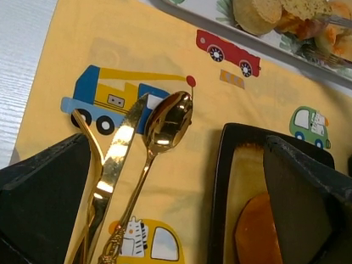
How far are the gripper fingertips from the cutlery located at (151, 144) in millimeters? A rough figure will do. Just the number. 180
